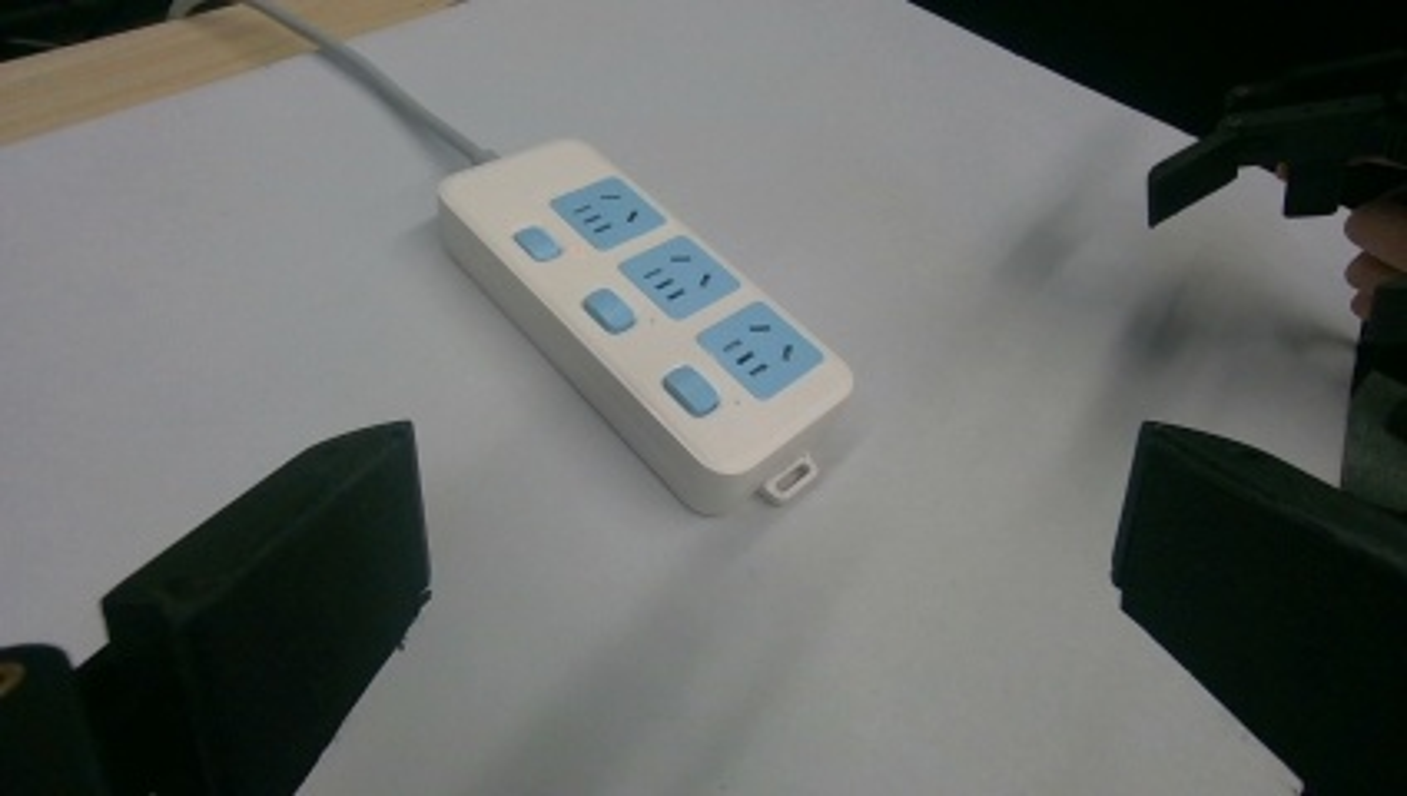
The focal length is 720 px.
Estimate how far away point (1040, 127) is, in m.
0.445
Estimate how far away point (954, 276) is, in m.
0.341
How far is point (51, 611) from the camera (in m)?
0.188
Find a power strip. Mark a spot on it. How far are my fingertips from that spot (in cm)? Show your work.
Where the fingertips would meet: at (765, 446), depth ≈ 11.4 cm
Power strip: at (645, 313), depth ≈ 24.9 cm
Forward = object depth - fingertip depth = 24.9 - 11.4 = 13.5 cm
Right of the fingertips ≈ -3.0 cm
Down from the fingertips ≈ -3.7 cm
Distance = sqrt(forward^2 + right^2 + down^2) = sqrt(13.5^2 + (-3.0)^2 + (-3.7)^2) = 14.3 cm
